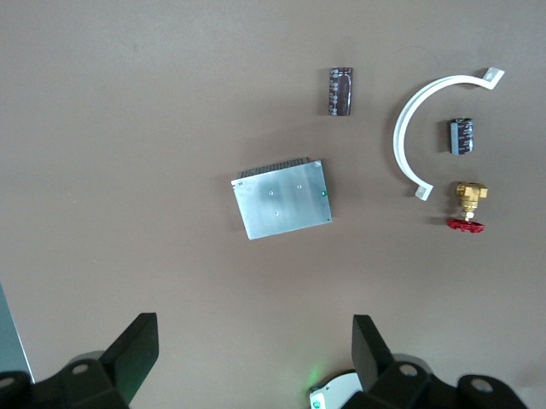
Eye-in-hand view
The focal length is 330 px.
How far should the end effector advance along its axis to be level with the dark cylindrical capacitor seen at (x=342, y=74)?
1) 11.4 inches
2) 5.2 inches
1
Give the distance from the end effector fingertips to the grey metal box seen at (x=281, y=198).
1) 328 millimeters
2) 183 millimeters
1
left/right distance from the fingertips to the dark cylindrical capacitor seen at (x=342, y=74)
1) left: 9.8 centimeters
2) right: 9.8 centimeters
2
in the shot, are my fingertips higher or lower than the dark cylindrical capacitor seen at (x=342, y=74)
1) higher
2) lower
2
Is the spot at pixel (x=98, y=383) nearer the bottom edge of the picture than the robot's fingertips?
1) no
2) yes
2
